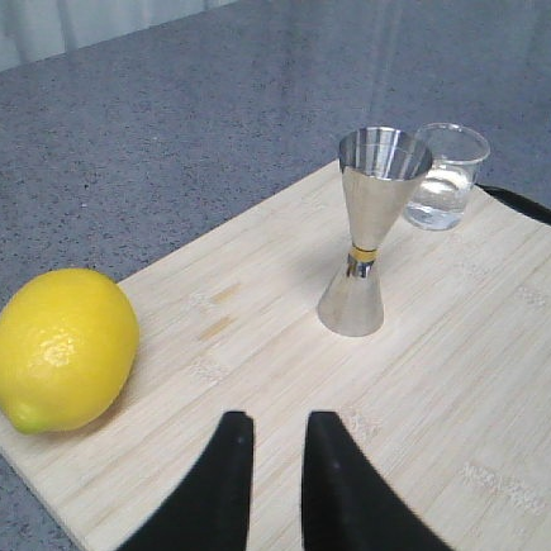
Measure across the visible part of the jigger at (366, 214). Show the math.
Real size ≈ 12.3 cm
Opposite edges: (331, 330), (393, 129)
Size in pixels = √((393 − 331)² + (330 − 129)²) = 210 px
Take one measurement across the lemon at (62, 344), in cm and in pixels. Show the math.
Real size ≈ 7.6 cm
Opposite edges: (62, 269), (62, 430)
Size in pixels = 430 − 269 = 161 px
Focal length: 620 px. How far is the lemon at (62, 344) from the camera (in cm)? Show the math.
Depth = focal length × real size ÷ size in pixels = 620 × 7.6 ÷ 161 = 29.3 cm
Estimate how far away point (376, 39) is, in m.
0.732
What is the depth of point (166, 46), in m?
0.681
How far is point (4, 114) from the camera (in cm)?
55.6
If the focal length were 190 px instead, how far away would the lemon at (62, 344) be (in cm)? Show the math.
Depth = focal length × real size ÷ size in pixels = 190 × 7.6 ÷ 161 = 9.0 cm
